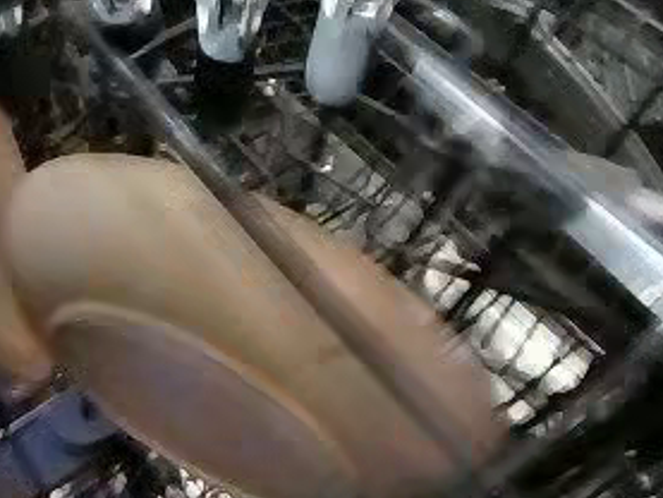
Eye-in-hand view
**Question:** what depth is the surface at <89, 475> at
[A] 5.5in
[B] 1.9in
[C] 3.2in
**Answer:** A

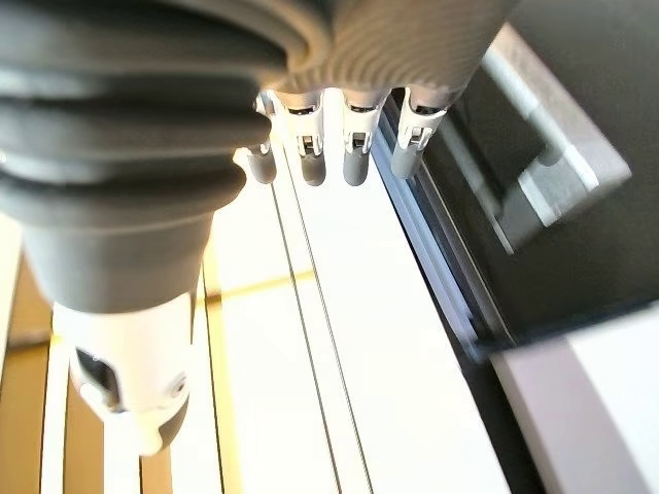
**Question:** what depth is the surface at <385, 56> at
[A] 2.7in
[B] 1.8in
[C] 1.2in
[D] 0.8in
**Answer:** A

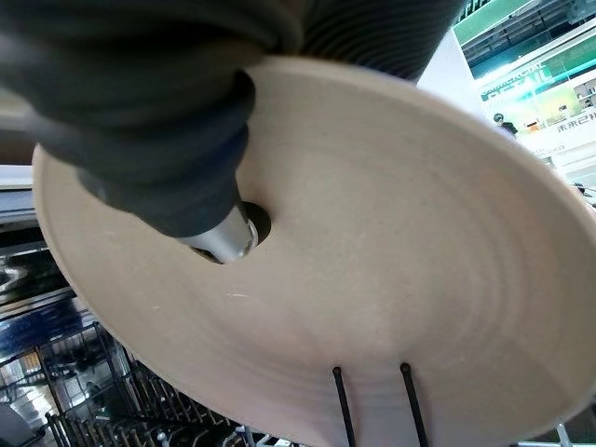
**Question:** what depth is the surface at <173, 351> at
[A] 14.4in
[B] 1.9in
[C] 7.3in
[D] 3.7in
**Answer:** C

